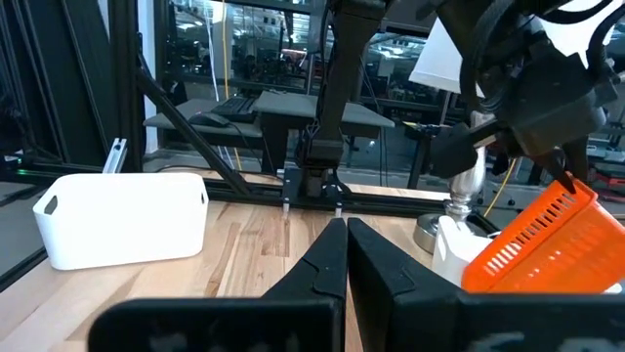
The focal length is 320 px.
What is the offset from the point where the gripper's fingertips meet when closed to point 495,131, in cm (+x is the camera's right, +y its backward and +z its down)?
(16.4, -20.2, -6.3)

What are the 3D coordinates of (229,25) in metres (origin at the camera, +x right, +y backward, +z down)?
(-0.938, -3.294, -1.574)

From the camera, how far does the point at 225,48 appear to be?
3352 millimetres

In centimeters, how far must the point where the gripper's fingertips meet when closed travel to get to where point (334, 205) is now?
53.9

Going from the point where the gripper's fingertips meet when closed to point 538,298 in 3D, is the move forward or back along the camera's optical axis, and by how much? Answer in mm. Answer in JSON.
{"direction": "back", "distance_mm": 74}

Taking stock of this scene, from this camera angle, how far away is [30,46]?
205.6 centimetres

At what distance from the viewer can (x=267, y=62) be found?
3414mm

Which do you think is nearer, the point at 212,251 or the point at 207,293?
the point at 207,293

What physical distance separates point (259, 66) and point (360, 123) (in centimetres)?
272.7

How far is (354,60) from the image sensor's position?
516 millimetres

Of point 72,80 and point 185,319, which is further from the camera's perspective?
point 72,80

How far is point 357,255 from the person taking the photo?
0.270 feet

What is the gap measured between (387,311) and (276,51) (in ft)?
11.917

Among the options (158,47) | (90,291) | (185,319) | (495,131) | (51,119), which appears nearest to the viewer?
(185,319)

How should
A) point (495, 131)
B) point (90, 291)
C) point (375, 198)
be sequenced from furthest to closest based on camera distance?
point (375, 198)
point (90, 291)
point (495, 131)

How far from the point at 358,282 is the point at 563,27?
48.8 centimetres

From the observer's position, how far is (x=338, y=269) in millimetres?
68

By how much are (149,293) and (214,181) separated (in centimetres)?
33.4

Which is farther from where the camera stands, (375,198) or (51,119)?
(51,119)

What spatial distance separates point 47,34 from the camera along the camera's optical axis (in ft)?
7.011

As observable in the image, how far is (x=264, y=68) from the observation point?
3428 mm

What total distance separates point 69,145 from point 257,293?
2678mm

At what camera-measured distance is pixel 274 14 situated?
3276mm

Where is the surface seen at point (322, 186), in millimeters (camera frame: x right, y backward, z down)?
(7, -675, 22)

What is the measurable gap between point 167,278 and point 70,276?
111 mm

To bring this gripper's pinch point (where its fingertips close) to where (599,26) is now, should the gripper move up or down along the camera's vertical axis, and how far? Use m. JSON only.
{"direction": "up", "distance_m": 0.122}

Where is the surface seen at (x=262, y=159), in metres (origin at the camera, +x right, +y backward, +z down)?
(-0.184, -1.018, -0.052)
